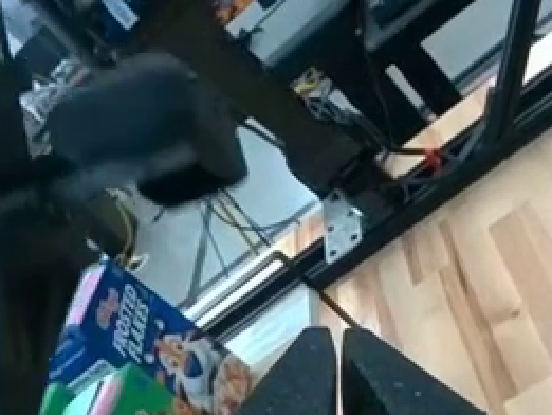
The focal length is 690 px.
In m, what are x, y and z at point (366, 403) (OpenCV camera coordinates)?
(0.011, 0.024, 0.083)

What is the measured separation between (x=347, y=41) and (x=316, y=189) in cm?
42.4

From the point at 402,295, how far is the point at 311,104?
20.0 cm

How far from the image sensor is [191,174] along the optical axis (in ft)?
0.71

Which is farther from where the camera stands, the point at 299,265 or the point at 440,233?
the point at 299,265

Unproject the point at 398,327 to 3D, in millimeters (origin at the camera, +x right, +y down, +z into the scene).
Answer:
(112, 109, 622)

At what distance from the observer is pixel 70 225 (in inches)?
8.42

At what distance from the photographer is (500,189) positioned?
66.2 cm

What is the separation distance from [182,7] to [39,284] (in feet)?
1.13

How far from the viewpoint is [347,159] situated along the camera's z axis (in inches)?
27.14

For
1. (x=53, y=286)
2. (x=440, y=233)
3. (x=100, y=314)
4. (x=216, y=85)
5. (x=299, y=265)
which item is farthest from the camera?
(x=299, y=265)

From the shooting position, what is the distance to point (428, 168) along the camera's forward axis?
0.74m

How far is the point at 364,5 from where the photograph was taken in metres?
1.13

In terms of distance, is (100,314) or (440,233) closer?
(100,314)

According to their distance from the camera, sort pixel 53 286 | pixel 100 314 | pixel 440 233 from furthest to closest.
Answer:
pixel 440 233 > pixel 100 314 > pixel 53 286

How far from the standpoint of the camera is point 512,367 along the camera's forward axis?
49.1cm

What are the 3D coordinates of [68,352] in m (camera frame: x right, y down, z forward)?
(-0.110, 0.077, 0.361)

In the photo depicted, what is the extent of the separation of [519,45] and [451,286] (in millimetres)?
232

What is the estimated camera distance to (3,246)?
0.19 m

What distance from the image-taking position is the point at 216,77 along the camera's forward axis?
1.863ft

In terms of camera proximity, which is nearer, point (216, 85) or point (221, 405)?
point (221, 405)

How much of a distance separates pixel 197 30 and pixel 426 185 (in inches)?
12.36

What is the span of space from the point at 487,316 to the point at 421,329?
67 millimetres
